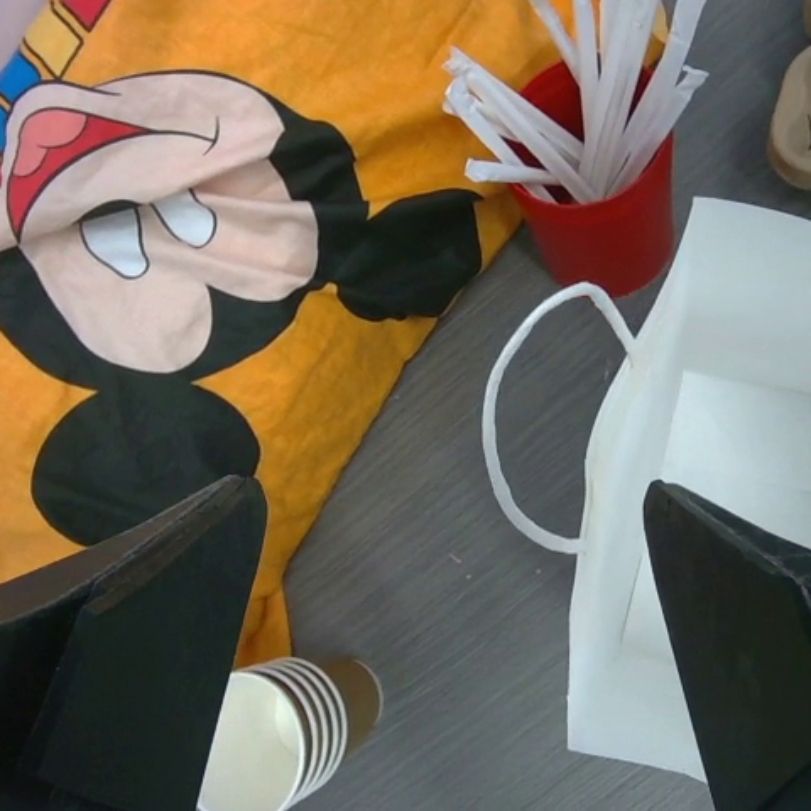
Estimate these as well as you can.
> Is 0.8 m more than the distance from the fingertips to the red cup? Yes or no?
Yes.
